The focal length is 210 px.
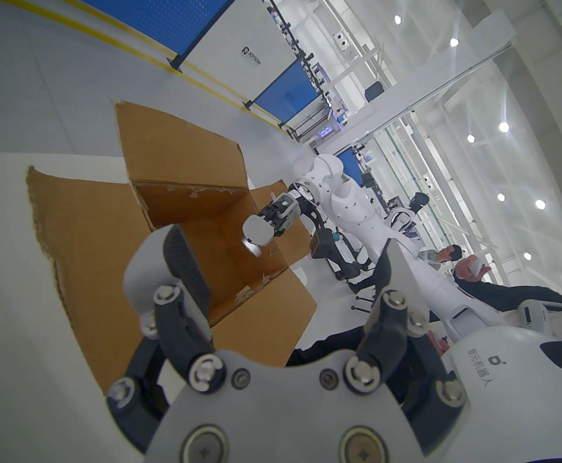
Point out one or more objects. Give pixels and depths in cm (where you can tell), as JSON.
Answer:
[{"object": "box", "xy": [88, 228], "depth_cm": 22.2}, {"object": "ring", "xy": [253, 248]}]

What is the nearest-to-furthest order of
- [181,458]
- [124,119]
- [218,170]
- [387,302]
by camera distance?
[181,458] → [387,302] → [124,119] → [218,170]

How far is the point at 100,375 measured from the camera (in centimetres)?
17.0

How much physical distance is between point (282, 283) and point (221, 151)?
33.7 cm

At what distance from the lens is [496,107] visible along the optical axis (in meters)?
3.445

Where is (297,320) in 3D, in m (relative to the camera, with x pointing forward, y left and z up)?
(0.461, -0.049, -0.191)

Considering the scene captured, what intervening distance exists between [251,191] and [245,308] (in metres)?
0.297

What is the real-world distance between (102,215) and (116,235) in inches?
1.15

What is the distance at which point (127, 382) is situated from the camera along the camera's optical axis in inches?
2.59

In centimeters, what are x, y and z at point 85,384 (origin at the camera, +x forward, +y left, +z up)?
(25.6, 25.2, -20.0)

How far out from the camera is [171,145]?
364 mm

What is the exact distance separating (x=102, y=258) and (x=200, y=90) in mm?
2734

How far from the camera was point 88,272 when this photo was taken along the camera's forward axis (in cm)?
20.1

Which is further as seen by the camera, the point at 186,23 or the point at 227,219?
the point at 186,23

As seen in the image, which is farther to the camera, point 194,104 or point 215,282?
point 194,104

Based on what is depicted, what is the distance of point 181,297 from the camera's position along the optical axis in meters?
0.081

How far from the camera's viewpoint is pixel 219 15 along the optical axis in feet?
5.790

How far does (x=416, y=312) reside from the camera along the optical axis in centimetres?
7.8
